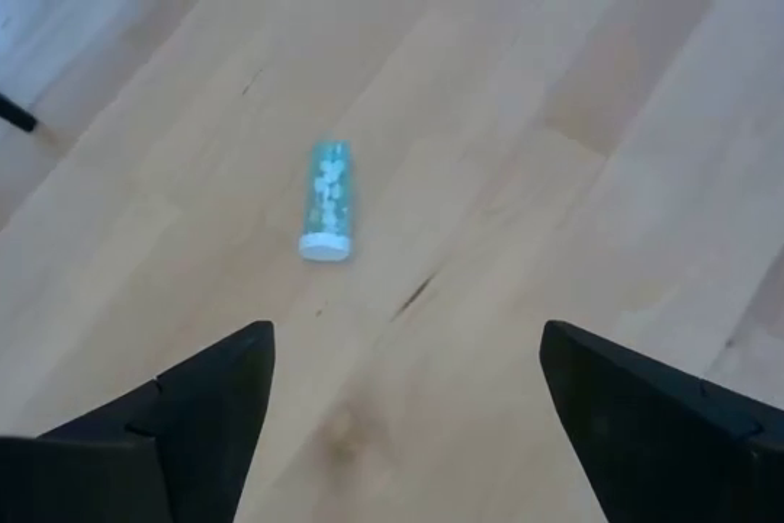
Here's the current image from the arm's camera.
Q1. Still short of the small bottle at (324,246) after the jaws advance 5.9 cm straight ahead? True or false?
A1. true

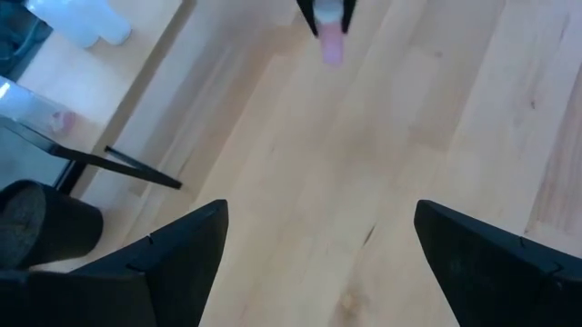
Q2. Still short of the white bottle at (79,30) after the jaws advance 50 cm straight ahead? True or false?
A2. false

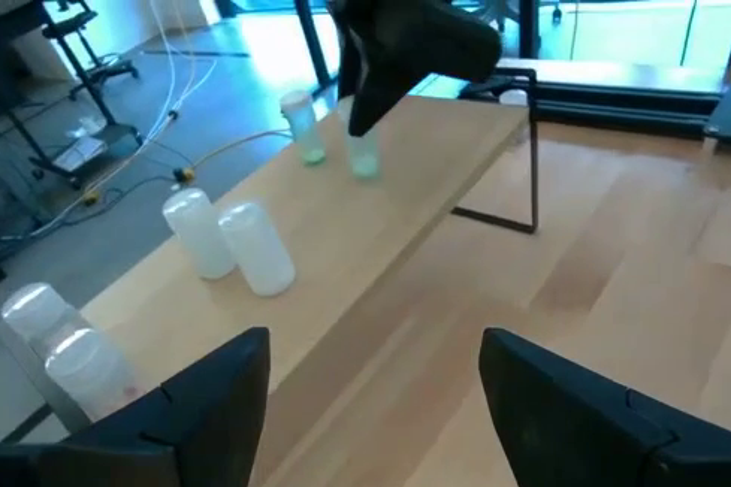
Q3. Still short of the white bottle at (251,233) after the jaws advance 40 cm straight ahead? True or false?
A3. false

